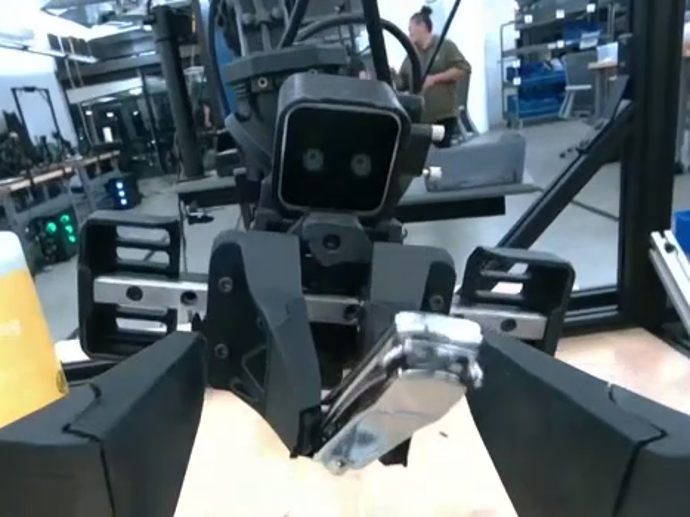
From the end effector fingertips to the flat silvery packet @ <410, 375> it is 31mm.
